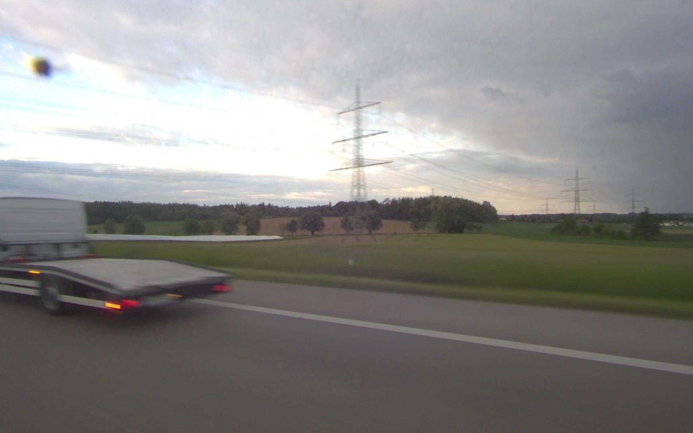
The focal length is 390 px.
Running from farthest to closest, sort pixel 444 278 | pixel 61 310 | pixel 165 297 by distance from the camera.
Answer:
pixel 444 278
pixel 61 310
pixel 165 297

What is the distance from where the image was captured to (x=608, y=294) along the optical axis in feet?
28.9

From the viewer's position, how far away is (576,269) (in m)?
9.57

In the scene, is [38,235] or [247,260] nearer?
[38,235]

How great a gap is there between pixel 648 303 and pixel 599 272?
2.06m

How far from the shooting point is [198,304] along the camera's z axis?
532 centimetres

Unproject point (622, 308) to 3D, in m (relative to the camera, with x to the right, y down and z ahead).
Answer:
(4.98, 1.60, 7.14)

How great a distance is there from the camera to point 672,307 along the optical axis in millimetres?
7075

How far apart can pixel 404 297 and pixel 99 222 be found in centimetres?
714

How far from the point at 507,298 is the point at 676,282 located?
3932 millimetres

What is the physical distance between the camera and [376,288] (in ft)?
31.4

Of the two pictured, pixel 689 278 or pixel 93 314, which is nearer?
pixel 93 314

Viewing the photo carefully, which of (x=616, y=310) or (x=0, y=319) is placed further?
(x=616, y=310)

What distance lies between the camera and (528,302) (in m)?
7.80

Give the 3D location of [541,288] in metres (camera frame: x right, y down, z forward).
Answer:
(4.67, 1.65, 9.42)

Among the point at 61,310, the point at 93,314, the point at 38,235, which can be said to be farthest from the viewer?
the point at 38,235

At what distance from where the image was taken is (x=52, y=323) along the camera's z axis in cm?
604

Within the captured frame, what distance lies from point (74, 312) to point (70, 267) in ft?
2.58

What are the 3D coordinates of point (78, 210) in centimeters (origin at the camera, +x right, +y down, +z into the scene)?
(-594, -12, 852)

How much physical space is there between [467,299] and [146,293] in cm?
616

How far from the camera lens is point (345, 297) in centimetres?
846

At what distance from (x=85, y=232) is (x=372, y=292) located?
6672 millimetres

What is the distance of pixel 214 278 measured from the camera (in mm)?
6226
